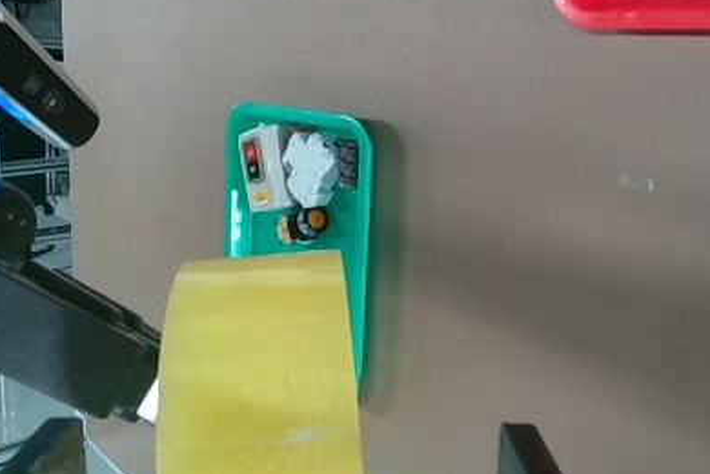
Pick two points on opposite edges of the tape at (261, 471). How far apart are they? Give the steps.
True size ≈ 4.7 cm
Edge pixels: (156, 445), (358, 432)
Size in the image = √((358 − 156)² + (445 − 432)²) = 202 px
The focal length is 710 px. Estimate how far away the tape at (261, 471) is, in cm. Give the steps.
Distance = focal length × true size ÷ size in the image = 710 × 4.7 ÷ 202 = 16.5 cm
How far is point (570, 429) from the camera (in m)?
0.621
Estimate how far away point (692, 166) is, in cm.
52.3
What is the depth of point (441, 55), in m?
0.687
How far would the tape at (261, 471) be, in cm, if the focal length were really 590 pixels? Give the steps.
Distance = focal length × true size ÷ size in the image = 590 × 4.7 ÷ 202 = 13.7 cm
